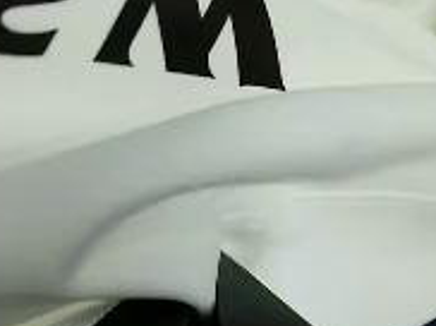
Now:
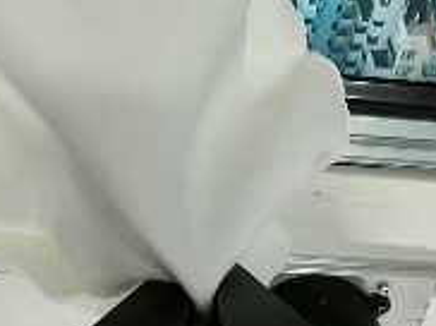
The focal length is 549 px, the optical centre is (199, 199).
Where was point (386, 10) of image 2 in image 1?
out of view
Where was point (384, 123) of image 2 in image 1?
out of view
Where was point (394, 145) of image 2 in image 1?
out of view
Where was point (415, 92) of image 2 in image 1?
out of view
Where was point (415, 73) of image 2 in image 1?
out of view
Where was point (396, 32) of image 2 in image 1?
out of view
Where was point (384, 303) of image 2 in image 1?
out of view
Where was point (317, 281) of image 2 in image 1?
out of view
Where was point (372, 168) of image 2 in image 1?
out of view
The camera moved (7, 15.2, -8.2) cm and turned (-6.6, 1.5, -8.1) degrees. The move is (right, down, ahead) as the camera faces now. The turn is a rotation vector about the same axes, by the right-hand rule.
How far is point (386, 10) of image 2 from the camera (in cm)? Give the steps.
Match in image 1: out of view, so can't triangulate
Estimated depth ≈ 35.2 cm
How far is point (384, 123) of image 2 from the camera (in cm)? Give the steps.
Match in image 1: out of view, so can't triangulate
Estimated depth ≈ 38.7 cm
